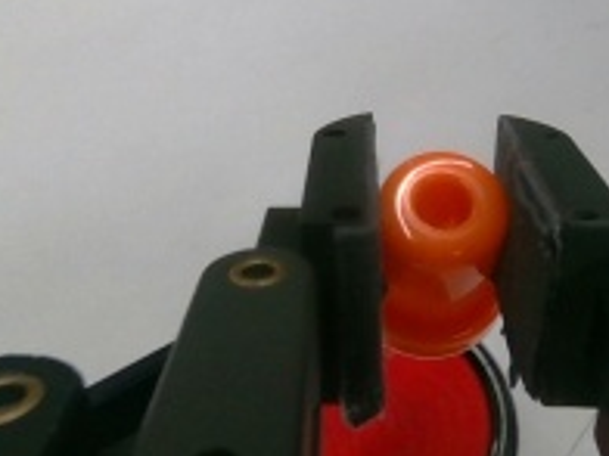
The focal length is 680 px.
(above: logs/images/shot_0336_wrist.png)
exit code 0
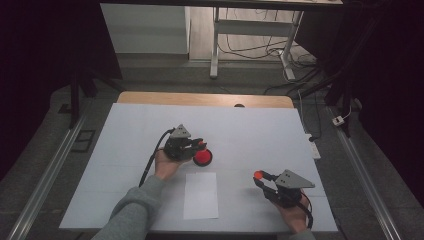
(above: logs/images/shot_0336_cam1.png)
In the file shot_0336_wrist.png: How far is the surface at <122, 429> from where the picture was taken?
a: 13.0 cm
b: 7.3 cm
b
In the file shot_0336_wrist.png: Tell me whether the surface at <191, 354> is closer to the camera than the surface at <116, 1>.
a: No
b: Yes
b
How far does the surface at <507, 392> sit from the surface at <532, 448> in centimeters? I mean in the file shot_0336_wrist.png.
1.8 cm
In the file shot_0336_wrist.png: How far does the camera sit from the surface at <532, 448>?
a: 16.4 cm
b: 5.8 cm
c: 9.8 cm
a
